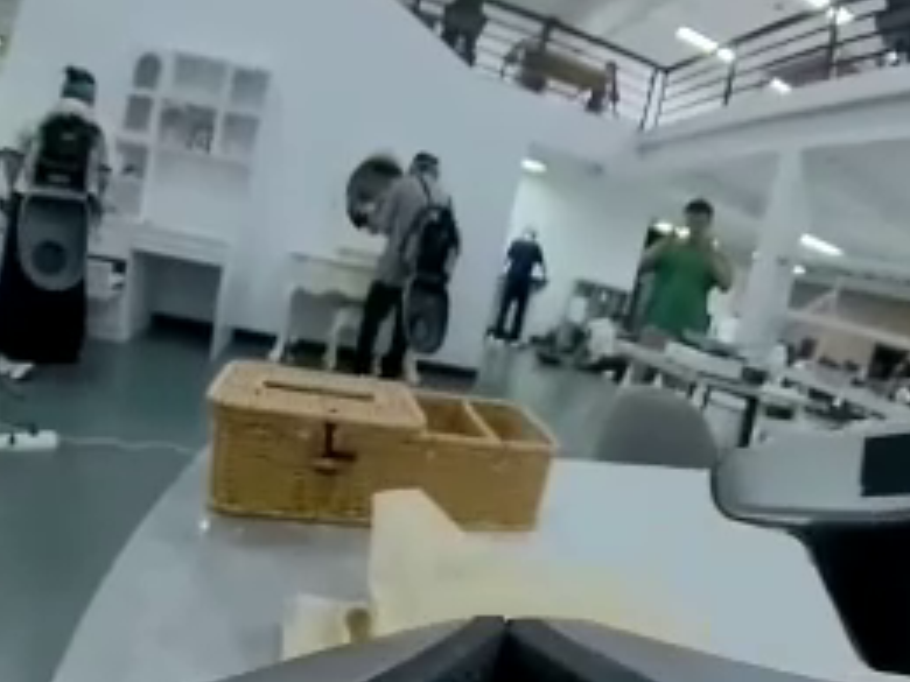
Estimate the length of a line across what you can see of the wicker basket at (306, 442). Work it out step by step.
True size ≈ 28.5 cm
Opposite edges: (215, 437), (546, 462)
Size in the image = √((546 − 215)² + (462 − 437)²) = 332 px
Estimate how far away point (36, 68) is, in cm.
266.8
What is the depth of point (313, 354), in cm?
355.5
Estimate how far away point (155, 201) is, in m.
3.121
